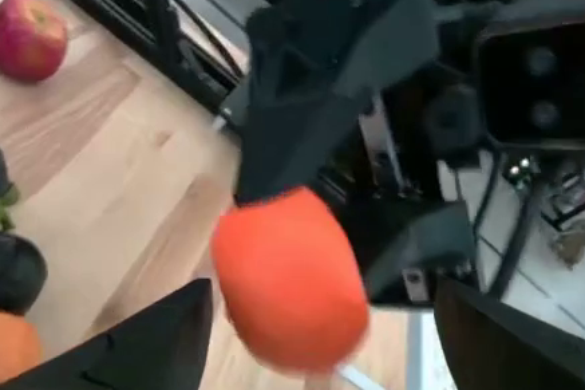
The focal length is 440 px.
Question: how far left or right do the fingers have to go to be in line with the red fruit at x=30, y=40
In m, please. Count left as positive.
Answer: +0.208

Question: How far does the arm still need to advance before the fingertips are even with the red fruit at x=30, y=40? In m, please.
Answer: 0.265

